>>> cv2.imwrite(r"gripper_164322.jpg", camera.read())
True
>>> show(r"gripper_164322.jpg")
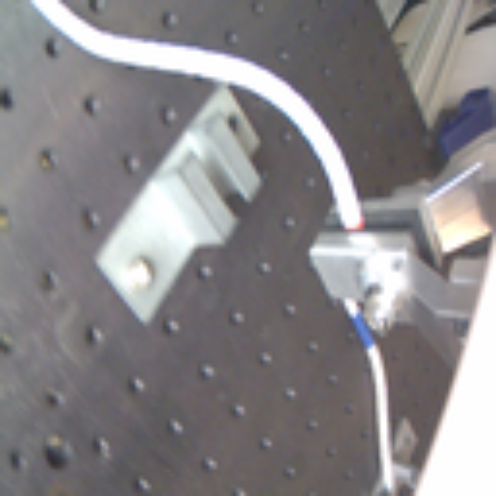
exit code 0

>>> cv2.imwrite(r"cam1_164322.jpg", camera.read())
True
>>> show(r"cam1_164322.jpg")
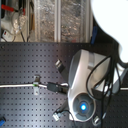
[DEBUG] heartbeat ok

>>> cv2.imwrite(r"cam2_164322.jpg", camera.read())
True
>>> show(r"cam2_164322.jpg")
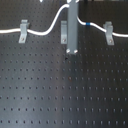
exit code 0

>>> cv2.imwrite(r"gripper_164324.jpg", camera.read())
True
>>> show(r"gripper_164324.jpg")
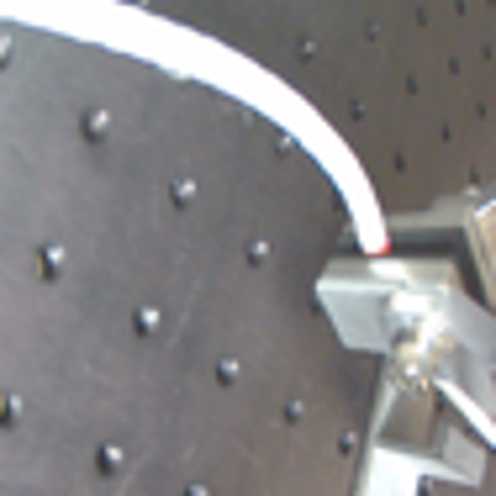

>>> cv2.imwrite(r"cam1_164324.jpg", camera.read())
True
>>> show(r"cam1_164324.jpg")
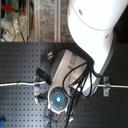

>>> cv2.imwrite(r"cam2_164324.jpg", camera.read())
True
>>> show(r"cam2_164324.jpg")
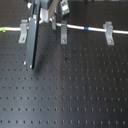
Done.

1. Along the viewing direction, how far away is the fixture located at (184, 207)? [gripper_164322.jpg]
6.4 in
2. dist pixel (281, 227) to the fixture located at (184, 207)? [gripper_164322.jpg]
2.6 in
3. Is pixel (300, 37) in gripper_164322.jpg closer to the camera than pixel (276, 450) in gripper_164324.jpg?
no
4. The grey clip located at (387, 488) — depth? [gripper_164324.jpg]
6.7 in
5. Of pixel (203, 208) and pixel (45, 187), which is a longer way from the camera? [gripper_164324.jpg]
pixel (203, 208)
